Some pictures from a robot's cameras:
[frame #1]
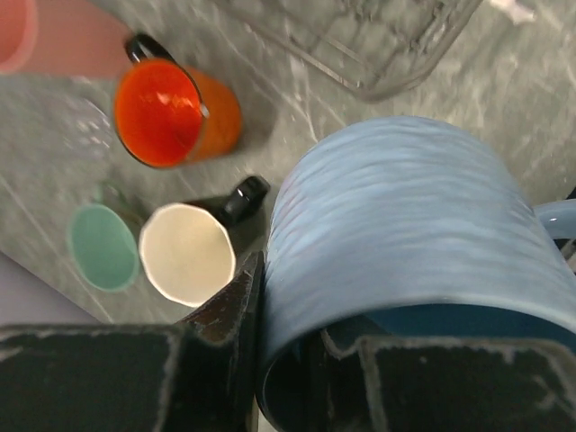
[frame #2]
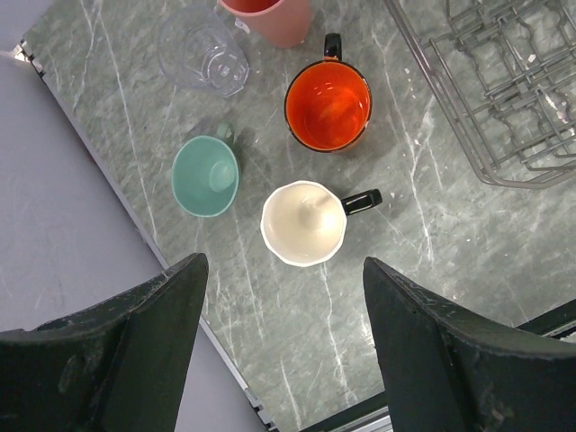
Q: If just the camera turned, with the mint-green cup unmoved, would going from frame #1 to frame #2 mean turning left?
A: Yes
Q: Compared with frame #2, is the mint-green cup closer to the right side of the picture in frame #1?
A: No
